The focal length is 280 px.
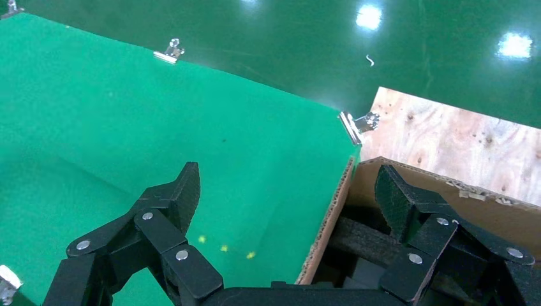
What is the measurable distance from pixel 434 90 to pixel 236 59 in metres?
0.434

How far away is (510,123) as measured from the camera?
1.625 feet

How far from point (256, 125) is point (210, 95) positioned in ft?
0.482

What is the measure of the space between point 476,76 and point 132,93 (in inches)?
29.77

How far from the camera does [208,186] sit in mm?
565

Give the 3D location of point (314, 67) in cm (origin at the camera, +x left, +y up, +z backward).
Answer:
(-9.2, 19.4, -61.3)

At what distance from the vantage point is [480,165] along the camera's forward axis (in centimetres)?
48.9

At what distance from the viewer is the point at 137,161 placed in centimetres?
62.2

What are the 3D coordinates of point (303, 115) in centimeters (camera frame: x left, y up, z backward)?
(-6.5, 8.3, -57.2)

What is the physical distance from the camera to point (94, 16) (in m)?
0.825

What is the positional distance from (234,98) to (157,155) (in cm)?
21.2

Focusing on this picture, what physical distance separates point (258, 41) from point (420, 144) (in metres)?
0.424

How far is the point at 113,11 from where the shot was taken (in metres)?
0.810

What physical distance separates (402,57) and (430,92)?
0.095 m

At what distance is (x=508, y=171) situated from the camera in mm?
476

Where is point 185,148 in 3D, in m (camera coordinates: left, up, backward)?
(0.190, 0.016, -0.605)

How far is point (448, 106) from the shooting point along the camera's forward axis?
0.527 metres

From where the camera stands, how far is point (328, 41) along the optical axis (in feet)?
2.040
